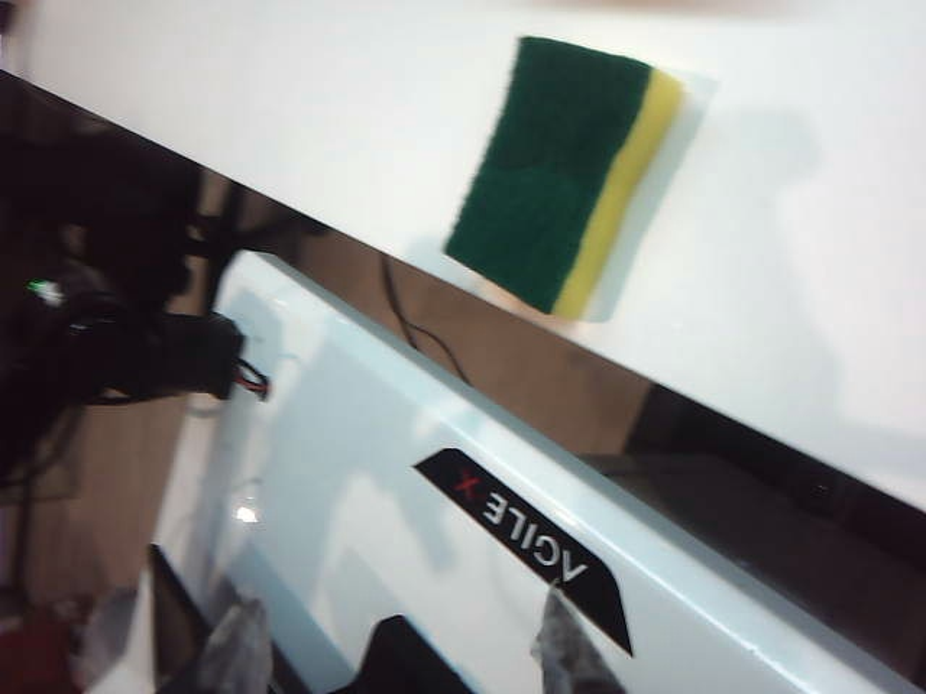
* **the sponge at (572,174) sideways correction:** Right: 4.6 centimetres.
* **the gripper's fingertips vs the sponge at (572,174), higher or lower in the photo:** Lower.
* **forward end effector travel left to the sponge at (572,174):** 20.3 centimetres.
